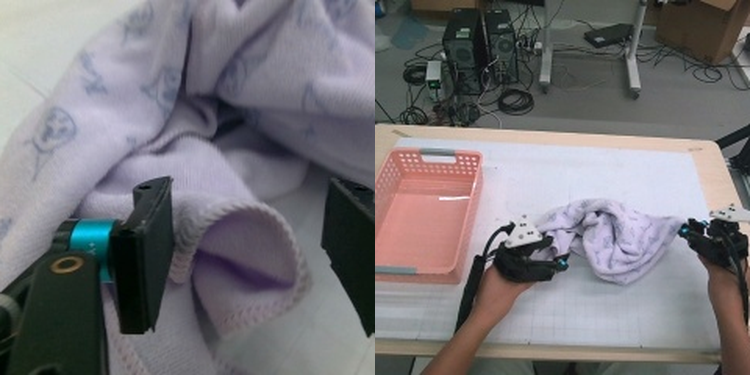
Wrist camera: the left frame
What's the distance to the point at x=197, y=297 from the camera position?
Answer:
13.1 centimetres
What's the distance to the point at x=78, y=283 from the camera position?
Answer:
6.4 centimetres
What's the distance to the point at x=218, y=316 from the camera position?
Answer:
11.4 centimetres
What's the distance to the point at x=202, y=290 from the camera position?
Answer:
12.3 centimetres
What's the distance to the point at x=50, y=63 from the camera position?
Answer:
25.5 centimetres
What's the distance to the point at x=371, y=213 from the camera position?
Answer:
7.7 centimetres
